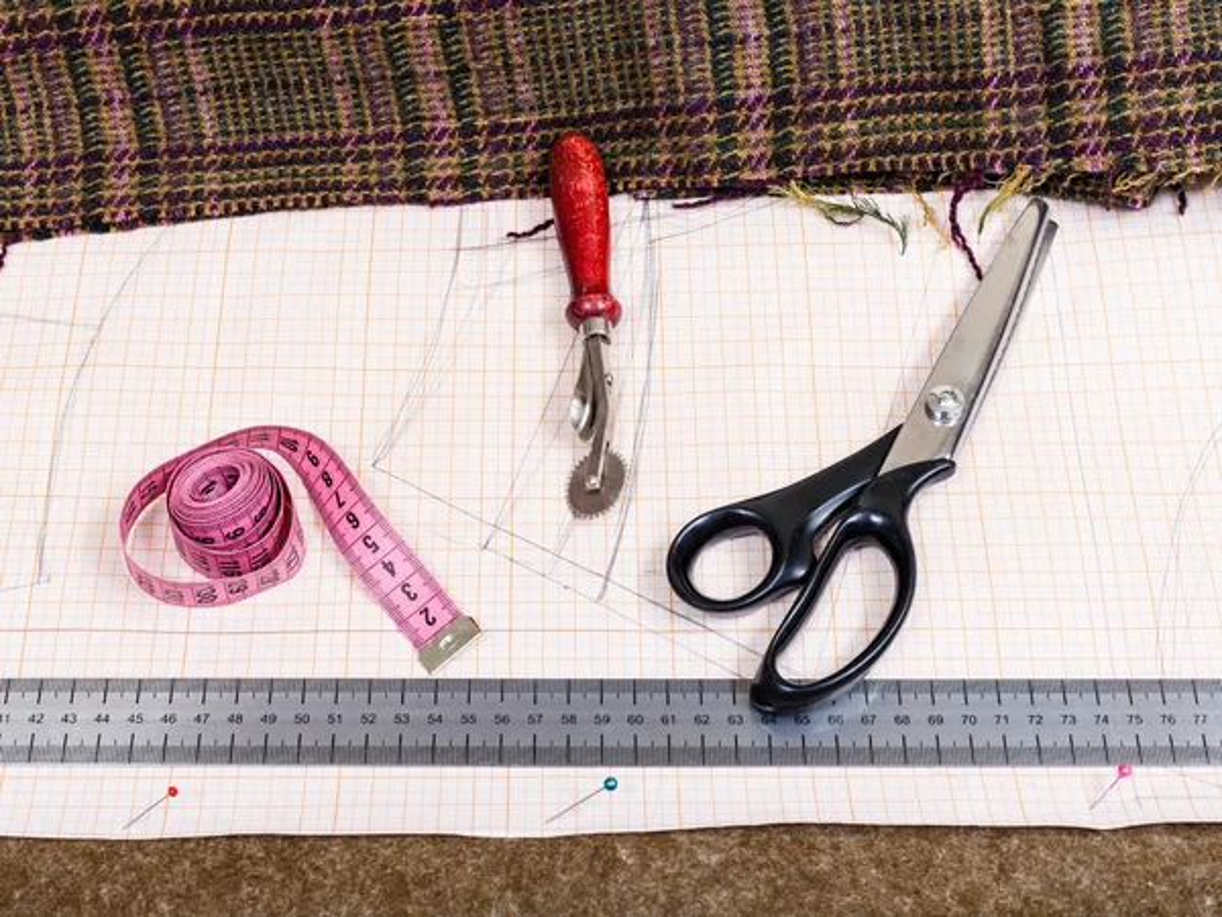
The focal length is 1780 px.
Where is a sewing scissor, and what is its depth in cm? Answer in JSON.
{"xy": [870, 486], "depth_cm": 55.6}
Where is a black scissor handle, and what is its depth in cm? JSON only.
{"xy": [848, 536], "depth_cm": 54.9}
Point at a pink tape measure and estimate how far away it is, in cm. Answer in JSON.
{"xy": [269, 532], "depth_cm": 56.2}
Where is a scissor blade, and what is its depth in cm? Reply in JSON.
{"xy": [974, 345], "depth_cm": 57.9}
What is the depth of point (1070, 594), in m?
0.568
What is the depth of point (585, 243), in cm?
59.4
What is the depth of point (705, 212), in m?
0.632
